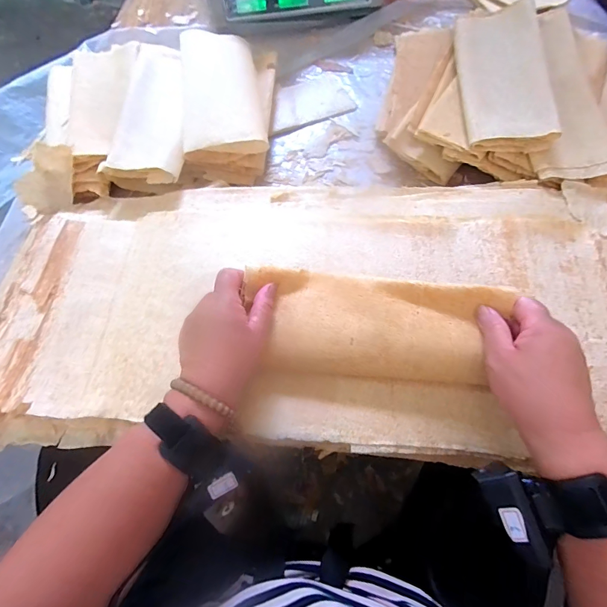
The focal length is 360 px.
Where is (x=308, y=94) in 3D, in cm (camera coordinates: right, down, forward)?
(0.8, -36.3, 62.8)

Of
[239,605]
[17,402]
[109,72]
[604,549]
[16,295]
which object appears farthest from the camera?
[109,72]

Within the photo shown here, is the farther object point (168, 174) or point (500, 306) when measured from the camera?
point (168, 174)

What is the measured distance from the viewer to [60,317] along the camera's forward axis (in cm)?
44.5

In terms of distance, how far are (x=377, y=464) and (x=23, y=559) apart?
69.7 cm

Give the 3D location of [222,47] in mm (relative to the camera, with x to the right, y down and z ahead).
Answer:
(-132, -419, 589)

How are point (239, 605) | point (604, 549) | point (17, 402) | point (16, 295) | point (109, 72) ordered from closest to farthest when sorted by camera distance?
point (604, 549) < point (239, 605) < point (17, 402) < point (16, 295) < point (109, 72)

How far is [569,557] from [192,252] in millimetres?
454

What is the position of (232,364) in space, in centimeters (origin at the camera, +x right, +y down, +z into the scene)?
(-6.6, 5.7, 33.7)

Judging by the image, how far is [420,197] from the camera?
0.468 metres

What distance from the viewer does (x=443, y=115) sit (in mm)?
503

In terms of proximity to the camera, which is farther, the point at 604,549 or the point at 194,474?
the point at 194,474

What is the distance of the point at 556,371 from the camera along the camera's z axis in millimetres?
275

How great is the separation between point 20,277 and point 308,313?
402 millimetres

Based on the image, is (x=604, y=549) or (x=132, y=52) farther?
(x=132, y=52)

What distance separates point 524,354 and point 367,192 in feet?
0.917

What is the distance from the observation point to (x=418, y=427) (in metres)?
0.354

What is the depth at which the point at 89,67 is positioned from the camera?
595 mm

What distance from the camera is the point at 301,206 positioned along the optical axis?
1.568 feet

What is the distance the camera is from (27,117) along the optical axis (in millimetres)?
652

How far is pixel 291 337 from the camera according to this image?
0.363 m

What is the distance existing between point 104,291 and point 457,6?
0.843 m

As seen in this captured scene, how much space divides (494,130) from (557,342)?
0.314 meters
